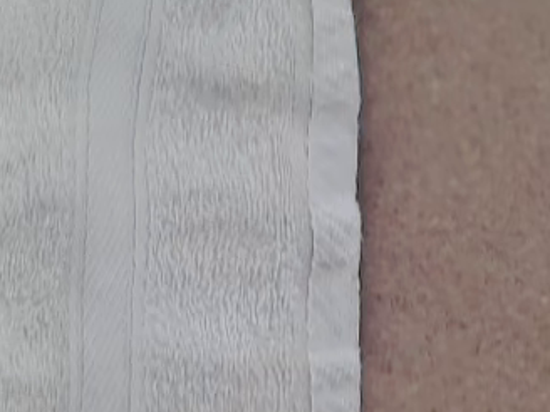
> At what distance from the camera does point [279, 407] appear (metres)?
0.247 m.
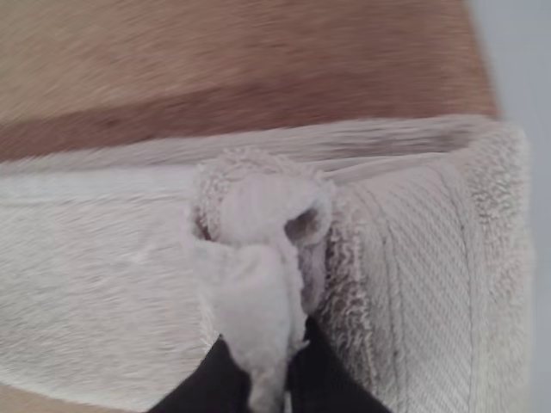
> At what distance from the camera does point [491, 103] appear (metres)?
0.136 m.
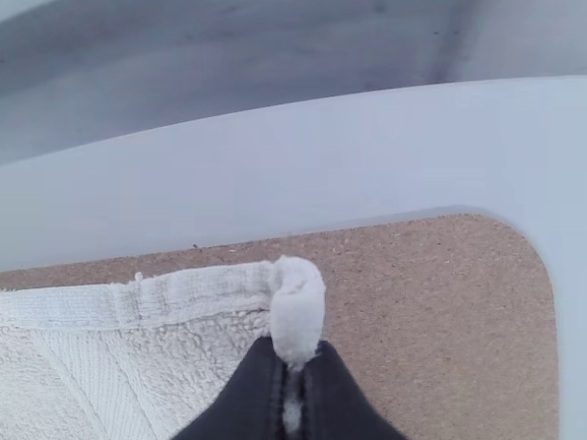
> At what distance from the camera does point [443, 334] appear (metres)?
0.210 m.
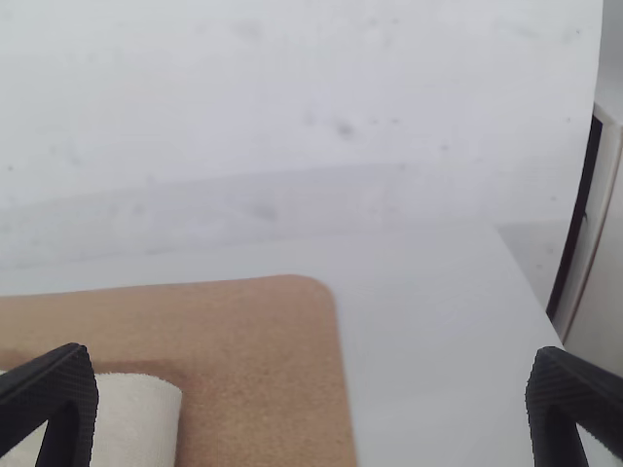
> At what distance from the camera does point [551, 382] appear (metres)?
0.088 m.
